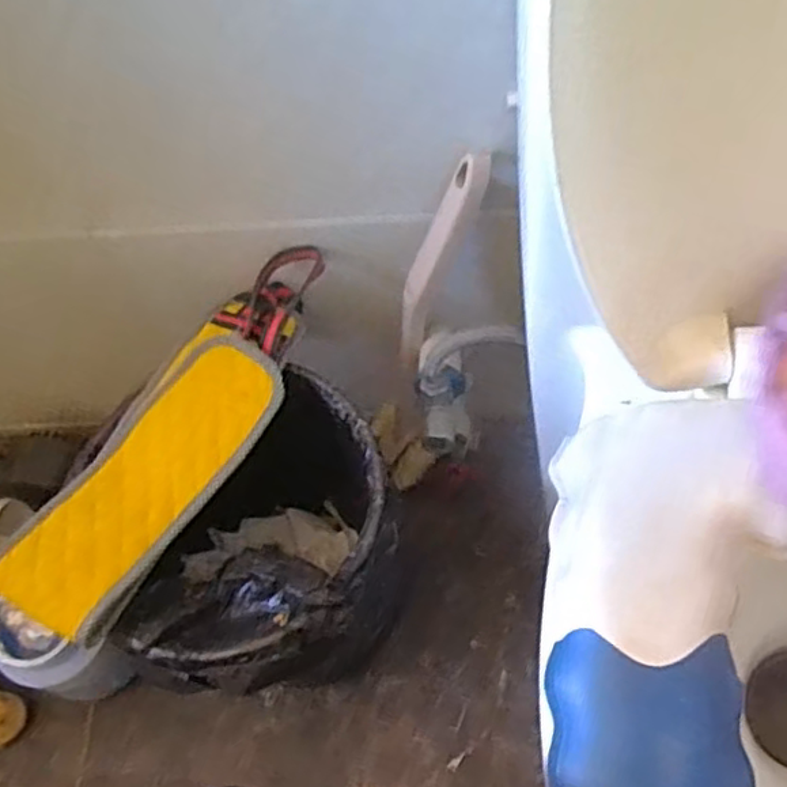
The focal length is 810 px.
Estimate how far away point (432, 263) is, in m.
0.631
